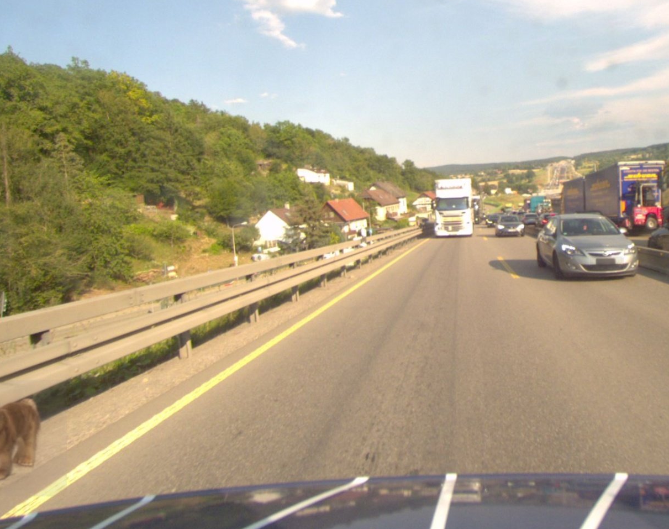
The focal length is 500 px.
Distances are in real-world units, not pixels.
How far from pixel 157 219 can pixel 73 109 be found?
20.8 m

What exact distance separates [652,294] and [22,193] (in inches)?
2567

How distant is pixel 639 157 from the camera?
2318 cm

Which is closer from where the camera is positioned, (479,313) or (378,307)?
(479,313)

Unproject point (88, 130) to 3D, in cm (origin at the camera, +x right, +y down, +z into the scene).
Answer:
(-3495, -2057, 8519)

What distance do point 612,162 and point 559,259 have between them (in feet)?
57.6

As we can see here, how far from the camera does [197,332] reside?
251 inches

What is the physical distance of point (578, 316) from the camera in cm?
726

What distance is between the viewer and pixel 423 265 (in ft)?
54.3

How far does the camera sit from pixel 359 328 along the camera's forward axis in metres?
8.01

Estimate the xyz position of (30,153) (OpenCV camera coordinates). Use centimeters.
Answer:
(-2898, -1148, 5865)

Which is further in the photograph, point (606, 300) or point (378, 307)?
point (378, 307)

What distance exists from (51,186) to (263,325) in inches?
2053

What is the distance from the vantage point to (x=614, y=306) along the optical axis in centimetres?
775

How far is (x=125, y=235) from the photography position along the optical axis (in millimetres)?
63216

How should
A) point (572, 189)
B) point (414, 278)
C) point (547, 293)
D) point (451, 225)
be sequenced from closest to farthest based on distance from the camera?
point (547, 293) → point (414, 278) → point (451, 225) → point (572, 189)

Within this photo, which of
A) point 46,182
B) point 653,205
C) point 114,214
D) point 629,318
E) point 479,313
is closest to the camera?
point 629,318

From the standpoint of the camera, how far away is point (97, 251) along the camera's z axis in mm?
56973

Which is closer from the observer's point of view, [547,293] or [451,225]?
[547,293]

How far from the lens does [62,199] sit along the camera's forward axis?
5483cm

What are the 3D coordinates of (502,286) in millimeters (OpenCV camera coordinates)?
(3898, 513, 10919)

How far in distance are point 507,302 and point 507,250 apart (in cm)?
1249

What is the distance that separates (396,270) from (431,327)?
8.38 metres
